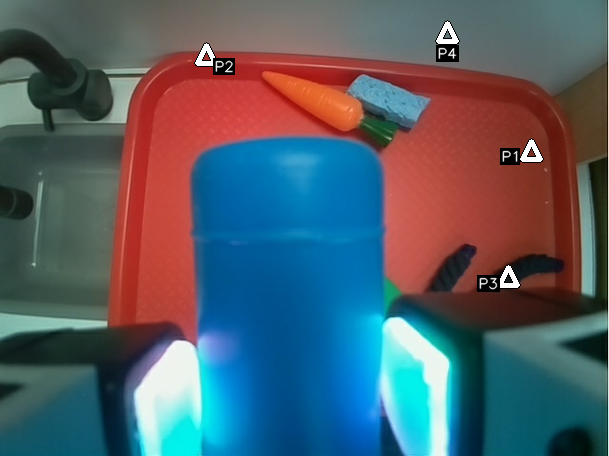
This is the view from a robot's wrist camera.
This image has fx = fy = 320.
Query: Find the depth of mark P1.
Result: Around 27 centimeters.
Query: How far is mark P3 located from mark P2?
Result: Around 32 centimeters.
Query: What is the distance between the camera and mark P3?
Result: Around 26 centimeters.
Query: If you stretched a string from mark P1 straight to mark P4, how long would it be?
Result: Around 13 centimeters.
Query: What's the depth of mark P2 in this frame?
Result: Around 26 centimeters.
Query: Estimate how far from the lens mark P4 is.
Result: Around 23 centimeters.
